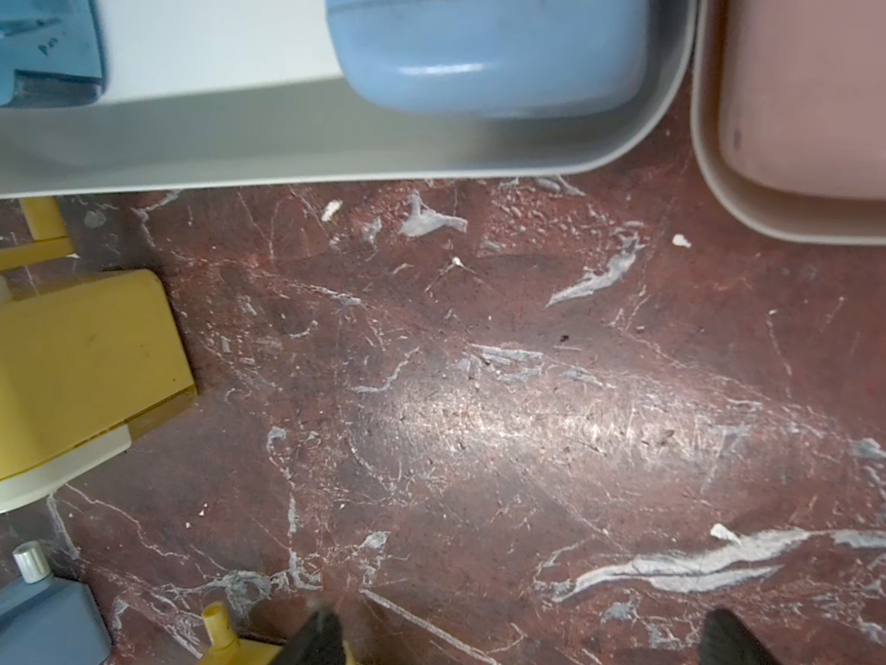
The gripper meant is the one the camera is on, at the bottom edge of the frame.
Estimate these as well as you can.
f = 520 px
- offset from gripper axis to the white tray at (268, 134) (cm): left: 8, up: 7
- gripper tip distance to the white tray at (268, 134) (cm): 16
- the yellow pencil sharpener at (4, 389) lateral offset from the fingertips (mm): left: 169
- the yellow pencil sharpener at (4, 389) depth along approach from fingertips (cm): 8
